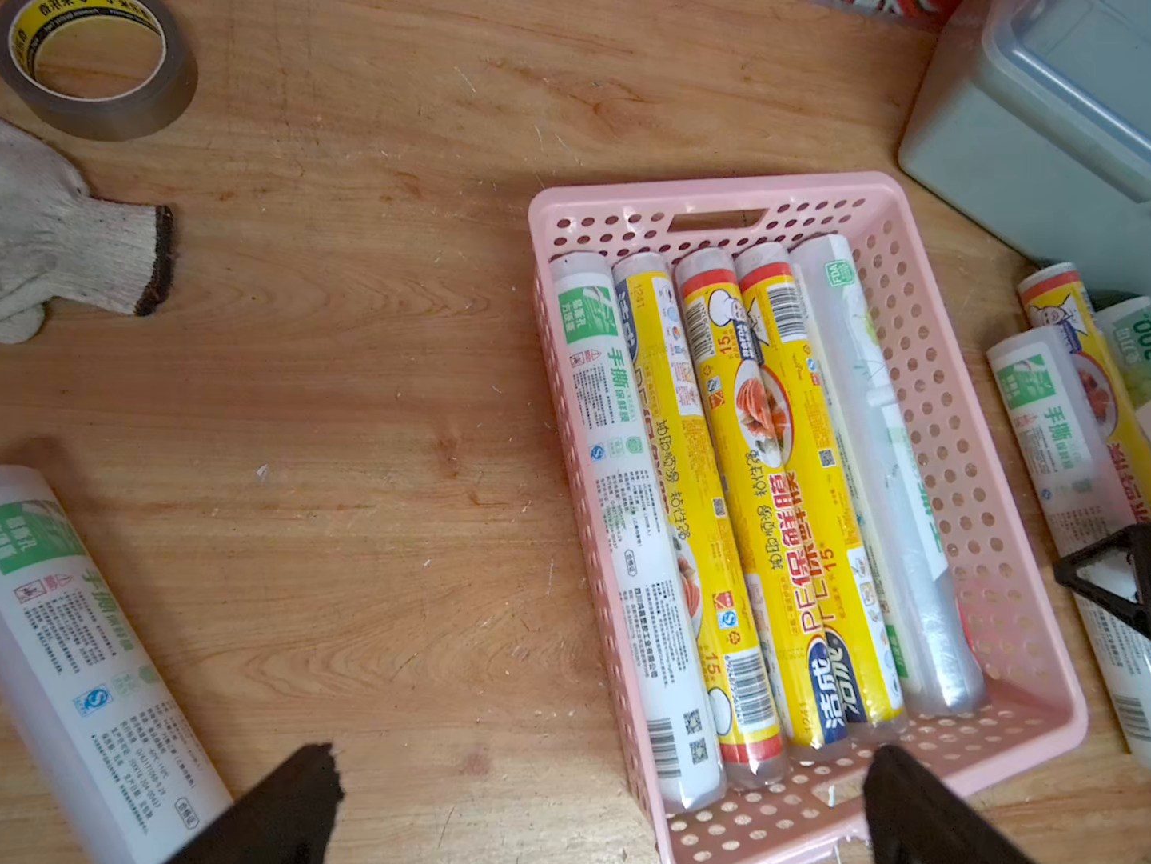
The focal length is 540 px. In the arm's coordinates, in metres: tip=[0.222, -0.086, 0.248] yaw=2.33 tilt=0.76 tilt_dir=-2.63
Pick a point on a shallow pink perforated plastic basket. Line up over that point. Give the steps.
Shallow pink perforated plastic basket: at (769, 831)
Going straight down, the gripper lands at: (500, 667)
Error right in the picture ~ 0.127 m
Error up in the picture ~ -0.068 m
Picture right, in the arm's axes = (cos(yaw), sin(yaw)) = (cos(2.33), sin(2.33)) = (-0.688, 0.725)
Picture up, in the arm's axes = (-sin(yaw), cos(yaw)) = (-0.725, -0.688)
Move = error right * picture right + error up * picture up = 0.127 * (-0.688, 0.725) + (-0.068) * (-0.725, -0.688) = (-0.038, 0.139) m
Goal = tip + move = (0.222, -0.086) + (-0.038, 0.139) = (0.184, 0.053) m
Distance to move = sqrt((-0.038)**2 + 0.139**2) = 0.144 m
Lined up already (within 0.02 m)? 0.144 >= 0.02, so no
